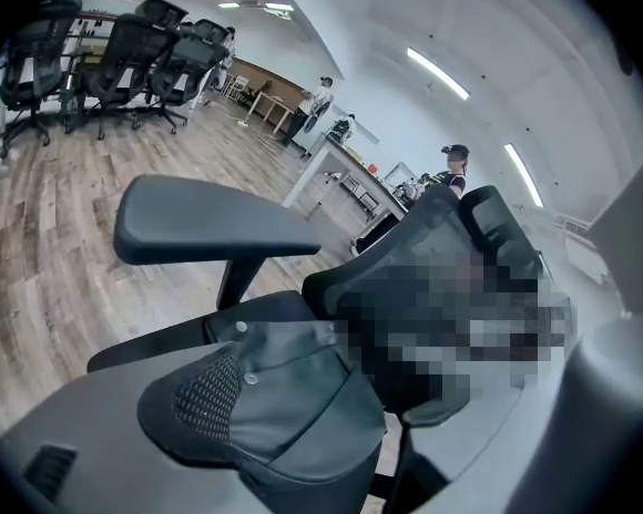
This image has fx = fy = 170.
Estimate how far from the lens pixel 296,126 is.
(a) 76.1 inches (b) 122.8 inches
(b) 122.8 inches

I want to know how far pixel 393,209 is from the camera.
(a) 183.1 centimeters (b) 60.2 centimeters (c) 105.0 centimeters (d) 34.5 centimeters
(c) 105.0 centimeters

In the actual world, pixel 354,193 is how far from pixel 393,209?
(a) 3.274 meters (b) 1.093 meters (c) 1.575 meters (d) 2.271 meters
(a) 3.274 meters

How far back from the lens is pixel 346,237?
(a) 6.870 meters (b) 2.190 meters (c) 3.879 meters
(b) 2.190 meters

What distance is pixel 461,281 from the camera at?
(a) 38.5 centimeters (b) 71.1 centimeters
(a) 38.5 centimeters

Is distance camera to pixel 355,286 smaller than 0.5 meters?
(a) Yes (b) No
(a) Yes

